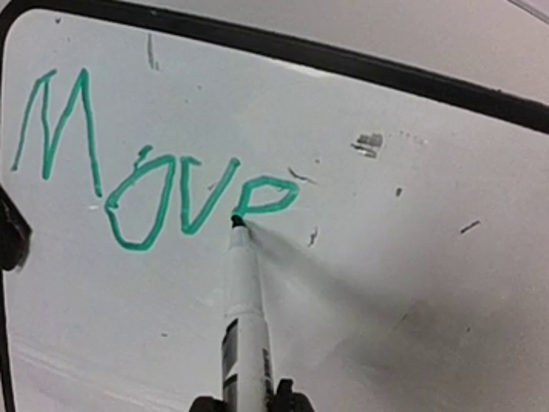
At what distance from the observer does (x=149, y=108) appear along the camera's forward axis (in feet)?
0.422

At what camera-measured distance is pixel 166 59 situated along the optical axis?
122 mm

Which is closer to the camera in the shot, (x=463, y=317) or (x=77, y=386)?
(x=463, y=317)

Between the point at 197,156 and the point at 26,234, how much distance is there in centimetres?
7.1

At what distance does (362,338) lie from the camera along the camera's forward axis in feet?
0.441

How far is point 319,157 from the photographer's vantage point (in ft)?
0.395

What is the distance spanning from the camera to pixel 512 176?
0.356 feet

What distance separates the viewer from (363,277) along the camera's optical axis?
128 millimetres

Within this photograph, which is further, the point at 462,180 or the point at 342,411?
the point at 342,411

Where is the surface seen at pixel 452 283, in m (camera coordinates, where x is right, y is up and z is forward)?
(0.043, -0.019, 0.122)

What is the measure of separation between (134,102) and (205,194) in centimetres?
3.0

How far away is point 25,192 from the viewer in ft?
0.502

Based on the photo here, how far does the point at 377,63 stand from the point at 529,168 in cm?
4.1

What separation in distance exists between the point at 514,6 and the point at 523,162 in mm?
460

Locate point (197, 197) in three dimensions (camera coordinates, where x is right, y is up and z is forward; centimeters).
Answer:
(-2.0, 0.2, 13.4)

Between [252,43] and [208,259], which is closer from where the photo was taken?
[252,43]

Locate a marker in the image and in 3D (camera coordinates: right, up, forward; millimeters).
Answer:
(245, 312), at (-6, -22, 106)

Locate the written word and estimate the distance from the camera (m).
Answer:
(169, 209), 0.138 m

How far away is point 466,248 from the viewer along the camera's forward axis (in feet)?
0.386
